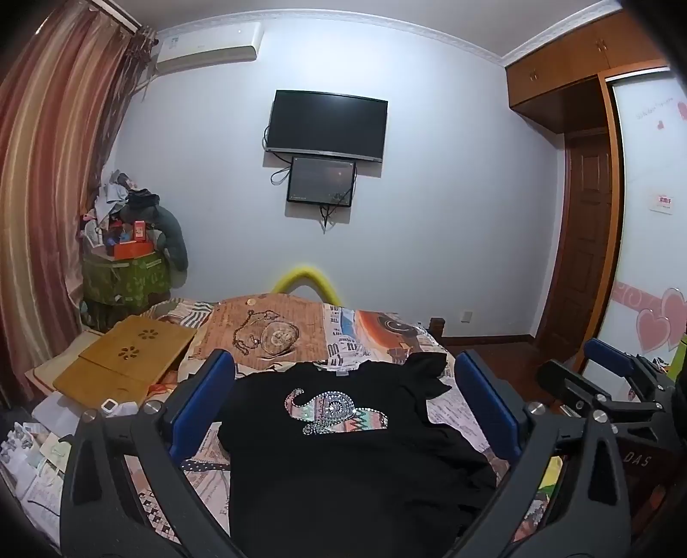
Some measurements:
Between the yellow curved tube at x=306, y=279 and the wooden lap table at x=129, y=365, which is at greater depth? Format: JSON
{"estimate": "yellow curved tube"}
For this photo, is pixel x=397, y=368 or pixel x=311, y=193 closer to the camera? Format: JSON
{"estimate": "pixel x=397, y=368"}
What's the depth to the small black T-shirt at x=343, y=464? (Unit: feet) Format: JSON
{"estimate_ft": 1.0}
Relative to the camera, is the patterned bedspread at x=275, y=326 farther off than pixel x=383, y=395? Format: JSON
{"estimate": true}
